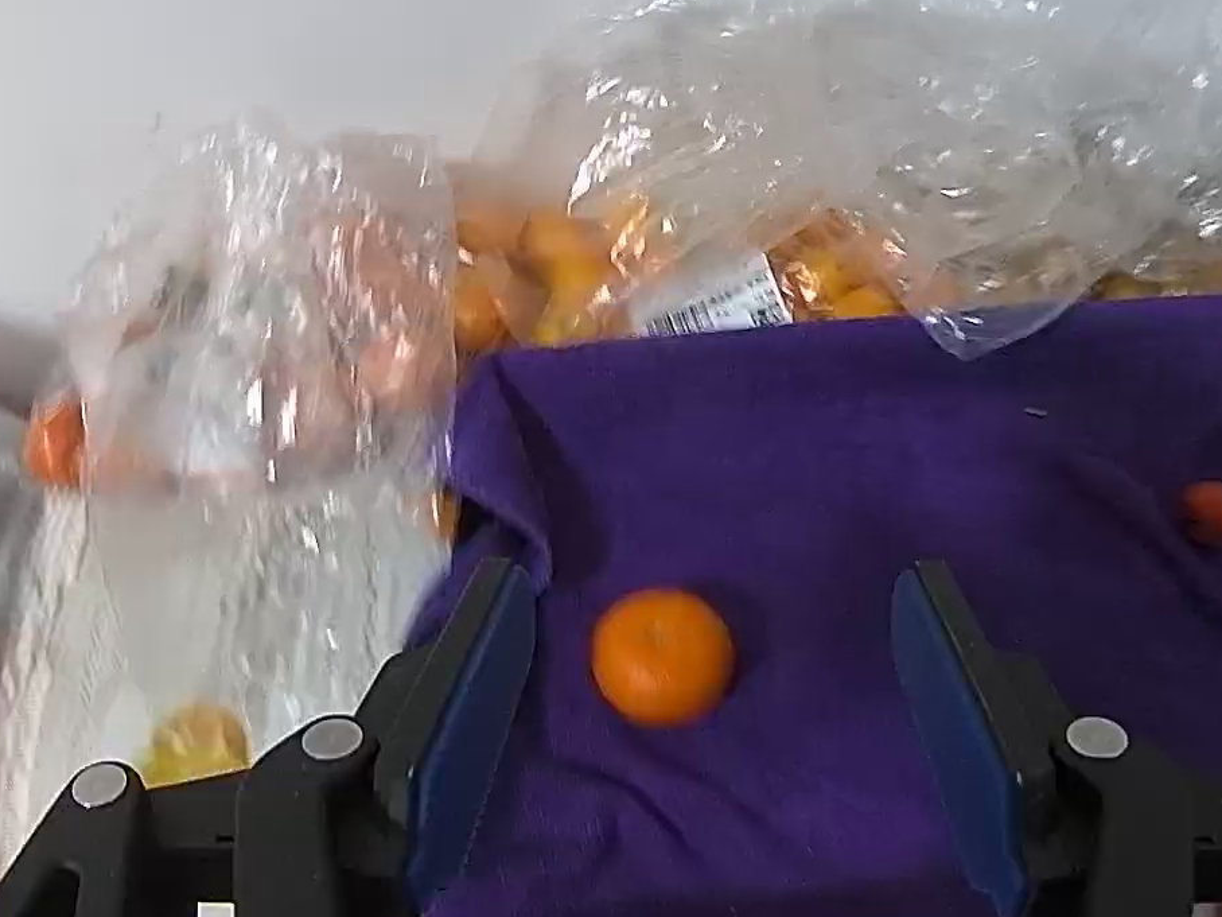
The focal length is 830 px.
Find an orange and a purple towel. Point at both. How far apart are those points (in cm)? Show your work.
Orange: pixel (661, 652), depth ≈ 21.9 cm
Purple towel: pixel (751, 851), depth ≈ 20.2 cm
Gap in the image plane ≈ 6.1 cm
Depth gap = 21.9 - 20.2 = 1.7 cm
Distance = √(gap in the image plane² + depth gap²) = √(6.1² + 1.7²) = 6.3 cm
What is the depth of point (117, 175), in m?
0.321
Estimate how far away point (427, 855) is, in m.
0.065
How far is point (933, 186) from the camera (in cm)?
30.9
